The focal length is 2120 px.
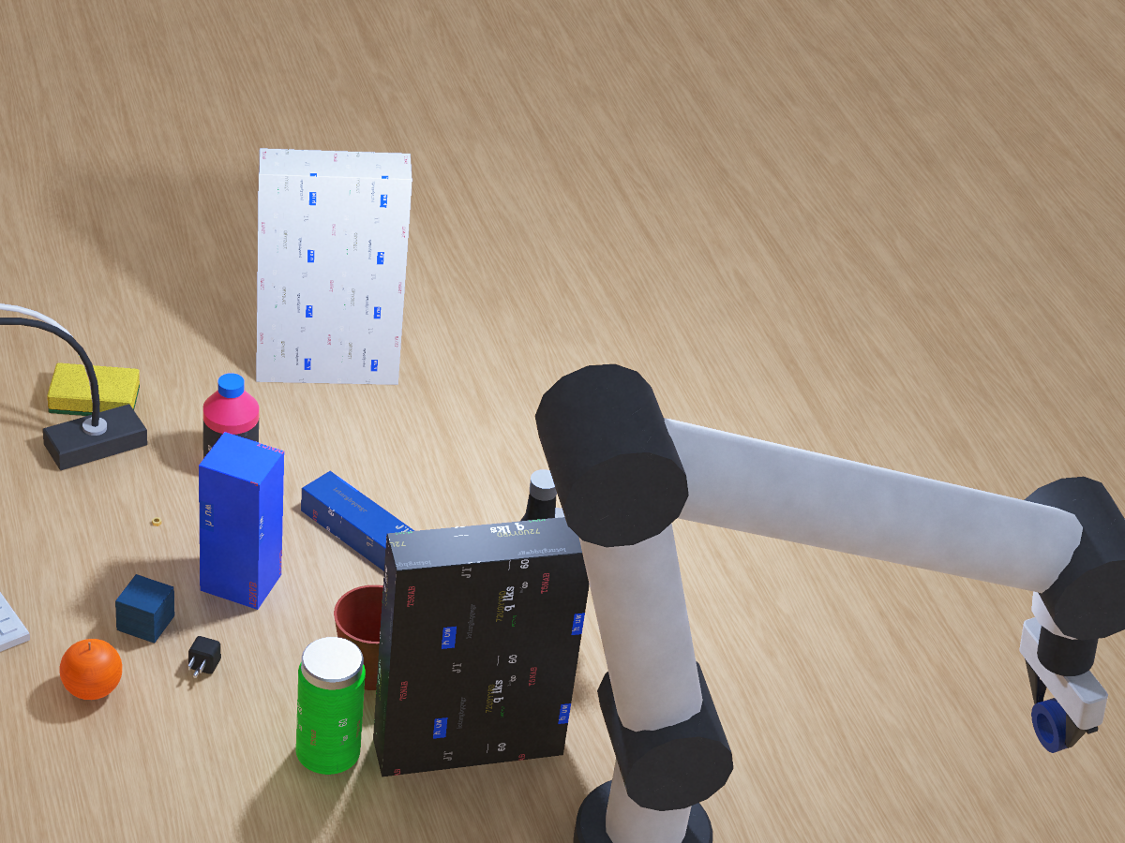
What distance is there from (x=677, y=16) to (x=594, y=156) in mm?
466

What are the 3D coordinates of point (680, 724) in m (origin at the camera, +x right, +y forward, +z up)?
(0.110, 1.976, -0.283)

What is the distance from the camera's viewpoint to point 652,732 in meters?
1.976

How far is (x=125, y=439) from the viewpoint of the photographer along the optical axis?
2.520 metres

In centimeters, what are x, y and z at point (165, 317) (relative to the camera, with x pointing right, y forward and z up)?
(-51.3, 274.0, 13.5)

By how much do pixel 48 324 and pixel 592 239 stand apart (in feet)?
2.825

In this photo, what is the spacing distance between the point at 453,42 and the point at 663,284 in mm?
676

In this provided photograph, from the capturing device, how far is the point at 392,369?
266.5cm

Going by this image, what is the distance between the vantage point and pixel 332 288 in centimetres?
257.5

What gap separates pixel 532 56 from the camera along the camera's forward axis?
333.8cm

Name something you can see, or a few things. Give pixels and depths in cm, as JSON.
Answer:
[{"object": "sponge", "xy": [78, 391], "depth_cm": 256.6}, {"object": "box", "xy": [241, 520], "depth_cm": 227.9}]

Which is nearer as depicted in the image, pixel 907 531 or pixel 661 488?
pixel 661 488

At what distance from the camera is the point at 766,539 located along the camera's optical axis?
253.2 cm

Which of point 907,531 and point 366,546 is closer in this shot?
point 907,531

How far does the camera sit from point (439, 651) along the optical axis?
6.852 feet

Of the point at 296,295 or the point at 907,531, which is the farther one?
the point at 296,295

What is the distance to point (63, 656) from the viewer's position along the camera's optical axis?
7.272 ft

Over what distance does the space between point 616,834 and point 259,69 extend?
5.106 ft
